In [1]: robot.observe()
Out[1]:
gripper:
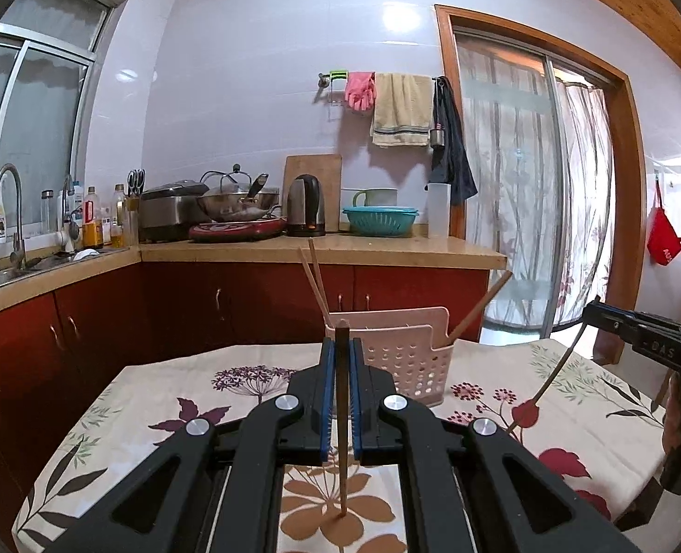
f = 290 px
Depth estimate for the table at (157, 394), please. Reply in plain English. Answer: Roughly 15.0 inches.
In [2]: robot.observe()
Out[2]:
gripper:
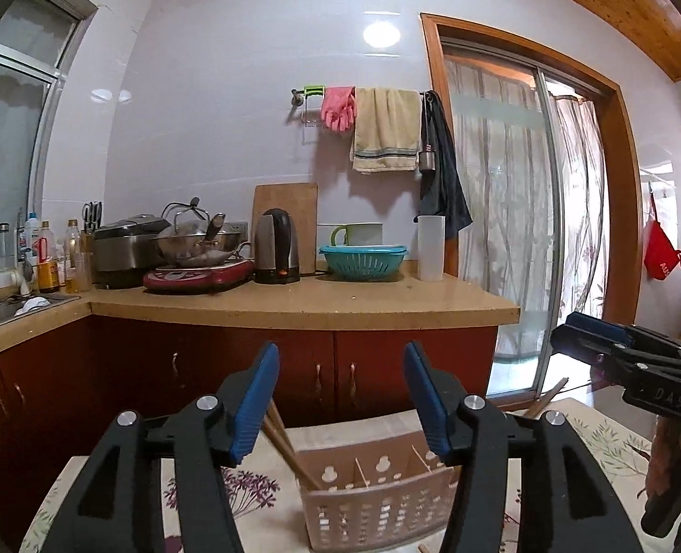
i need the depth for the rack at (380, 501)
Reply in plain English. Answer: Roughly 7.4 inches.
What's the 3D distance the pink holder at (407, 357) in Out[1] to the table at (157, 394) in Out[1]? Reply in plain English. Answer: Straight line: 16.1 inches.
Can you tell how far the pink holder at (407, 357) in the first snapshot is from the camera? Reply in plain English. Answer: 14.1 inches from the camera.
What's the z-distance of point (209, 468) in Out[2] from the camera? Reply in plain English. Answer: 2.1 inches, roughly.
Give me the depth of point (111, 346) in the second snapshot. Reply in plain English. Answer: Estimated at 23.9 inches.
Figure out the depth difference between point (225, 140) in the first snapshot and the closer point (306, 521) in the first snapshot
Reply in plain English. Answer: Estimated 40.3 inches.
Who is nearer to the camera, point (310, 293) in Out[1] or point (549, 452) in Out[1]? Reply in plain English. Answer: That would be point (549, 452) in Out[1].
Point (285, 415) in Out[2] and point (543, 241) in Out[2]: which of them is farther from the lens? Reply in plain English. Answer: Point (543, 241) in Out[2] is farther.
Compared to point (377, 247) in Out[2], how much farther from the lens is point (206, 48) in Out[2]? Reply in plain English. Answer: Roughly 5.8 inches.
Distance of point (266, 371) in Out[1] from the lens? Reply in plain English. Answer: That's 19.6 inches.
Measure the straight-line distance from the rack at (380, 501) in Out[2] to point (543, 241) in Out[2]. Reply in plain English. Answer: Approximately 61.0 inches.
